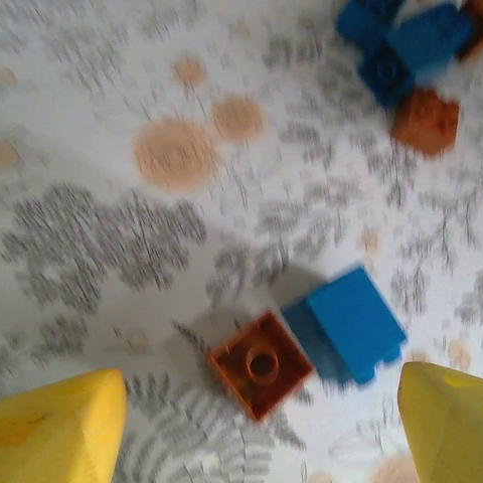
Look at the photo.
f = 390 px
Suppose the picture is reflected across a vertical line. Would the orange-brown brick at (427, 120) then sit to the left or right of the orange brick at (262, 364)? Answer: Left.
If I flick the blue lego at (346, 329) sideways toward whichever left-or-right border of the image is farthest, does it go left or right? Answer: Left.
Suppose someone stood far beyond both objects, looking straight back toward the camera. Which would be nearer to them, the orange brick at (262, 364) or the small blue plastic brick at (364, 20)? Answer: The small blue plastic brick.
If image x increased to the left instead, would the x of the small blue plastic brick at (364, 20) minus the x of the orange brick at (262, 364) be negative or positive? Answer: Negative.
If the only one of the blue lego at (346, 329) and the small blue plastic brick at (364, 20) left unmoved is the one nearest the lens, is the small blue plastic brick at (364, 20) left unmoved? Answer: No.
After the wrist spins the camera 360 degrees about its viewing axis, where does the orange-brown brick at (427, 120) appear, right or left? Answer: Right.
